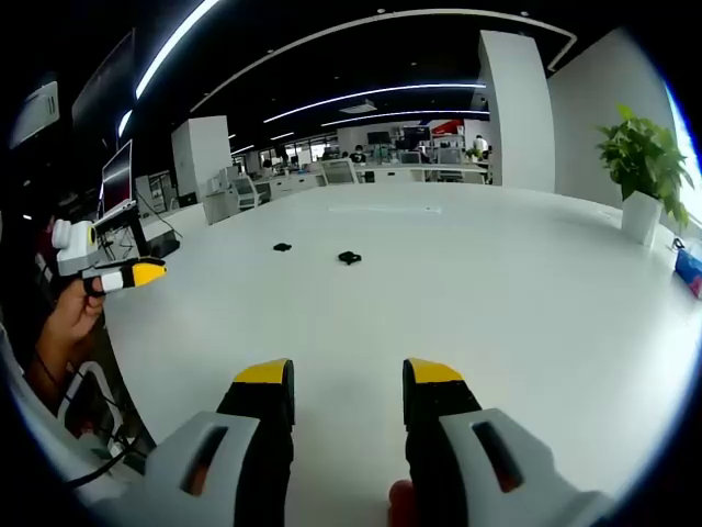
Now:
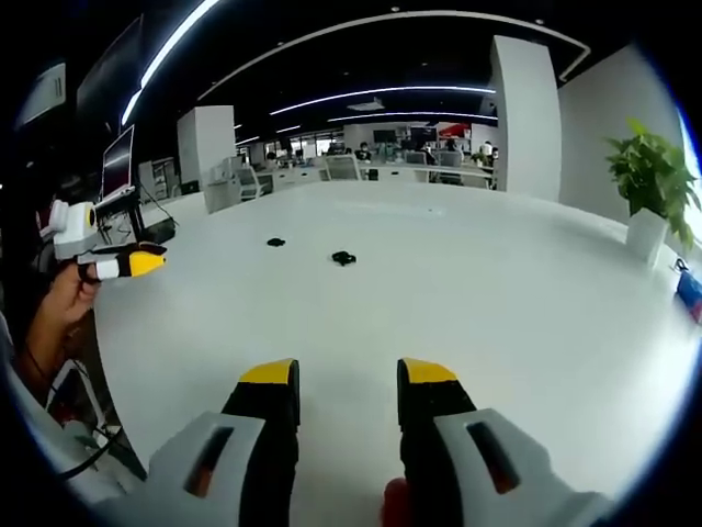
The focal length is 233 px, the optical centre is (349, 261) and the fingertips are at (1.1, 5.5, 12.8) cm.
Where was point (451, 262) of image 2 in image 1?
[451, 257]
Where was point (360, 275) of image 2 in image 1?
[364, 275]
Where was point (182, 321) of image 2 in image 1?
[189, 329]
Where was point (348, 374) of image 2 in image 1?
[350, 377]
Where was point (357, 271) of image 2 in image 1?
[361, 271]
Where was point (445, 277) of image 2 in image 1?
[446, 270]
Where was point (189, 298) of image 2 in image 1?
[194, 306]
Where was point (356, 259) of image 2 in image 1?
[361, 258]
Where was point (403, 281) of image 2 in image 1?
[406, 277]
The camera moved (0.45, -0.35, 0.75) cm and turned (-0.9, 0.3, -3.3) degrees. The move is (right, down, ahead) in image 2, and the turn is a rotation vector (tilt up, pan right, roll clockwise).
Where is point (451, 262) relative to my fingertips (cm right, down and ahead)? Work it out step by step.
In image 1: (451, 257)
Lens distortion: small
Without the rotation = (451, 257) rotated by (0.9, -0.3, 3.3) degrees = (450, 259)
Shift in y = 259 - 262 = -3 px, too small to triangulate
Depth by eye ≈ 27.7 cm
Right of the camera ≈ 13.0 cm
Down from the camera ≈ 0.1 cm
From the fingertips = (right, down, depth) - fingertips = (13.0, 0.1, 27.7) - (1.1, 5.5, 12.8) = (11.9, -5.4, 14.9) cm
Would the fingertips close on that exact spot? no
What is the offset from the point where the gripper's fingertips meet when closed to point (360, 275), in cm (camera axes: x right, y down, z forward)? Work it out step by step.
In image 1: (364, 275)
Lens distortion: small
Without the rotation = (364, 275) rotated by (0.9, -0.3, 3.3) degrees = (362, 272)
Shift in y = 272 - 275 = -3 px, too small to triangulate
Depth by eye ≈ 26.4 cm
Right of the camera = (x - centre x) * depth / focal length = (360 - 349) * 26.4 / 233 = 1.2 cm
Down from the camera = (y - centre y) * depth / focal length = (275 - 261) * 26.4 / 233 = 1.6 cm
From the fingertips = (right, down, depth) - fingertips = (1.2, 1.6, 26.4) - (1.1, 5.5, 12.8) = (0.1, -3.9, 13.6) cm
Would the fingertips close on that exact spot? no
